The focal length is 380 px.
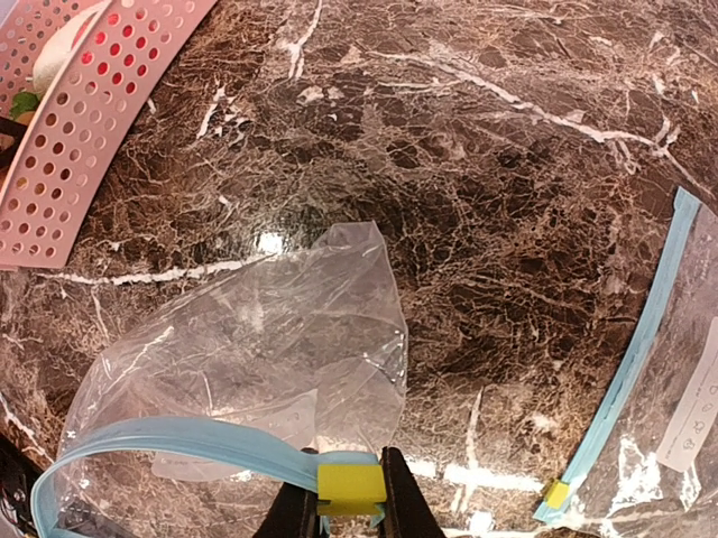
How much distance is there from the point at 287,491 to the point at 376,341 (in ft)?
0.41

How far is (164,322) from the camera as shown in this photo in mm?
218

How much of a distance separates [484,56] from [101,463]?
0.38 meters

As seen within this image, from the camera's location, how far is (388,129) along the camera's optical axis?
20.2 centimetres

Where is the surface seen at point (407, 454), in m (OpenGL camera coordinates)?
(0.031, -0.096, -0.183)

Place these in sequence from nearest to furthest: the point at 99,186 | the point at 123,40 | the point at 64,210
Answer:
the point at 123,40
the point at 64,210
the point at 99,186

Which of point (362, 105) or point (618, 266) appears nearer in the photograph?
point (618, 266)

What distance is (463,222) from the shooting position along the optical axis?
189 millimetres

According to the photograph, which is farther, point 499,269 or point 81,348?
point 81,348

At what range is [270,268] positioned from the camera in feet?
0.68

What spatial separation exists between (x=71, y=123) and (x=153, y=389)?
0.18 metres

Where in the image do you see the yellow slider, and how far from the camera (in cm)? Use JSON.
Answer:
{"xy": [350, 490], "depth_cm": 7.1}

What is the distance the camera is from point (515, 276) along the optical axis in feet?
0.59

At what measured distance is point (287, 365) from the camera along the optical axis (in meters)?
0.20

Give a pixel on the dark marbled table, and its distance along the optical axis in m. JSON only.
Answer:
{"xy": [505, 168], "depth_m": 0.187}

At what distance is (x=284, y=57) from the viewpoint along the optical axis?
0.729ft

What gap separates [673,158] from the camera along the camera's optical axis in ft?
0.54

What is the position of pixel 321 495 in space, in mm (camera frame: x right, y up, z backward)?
(-6, -46, -69)

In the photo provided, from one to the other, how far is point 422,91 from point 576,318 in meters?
0.15
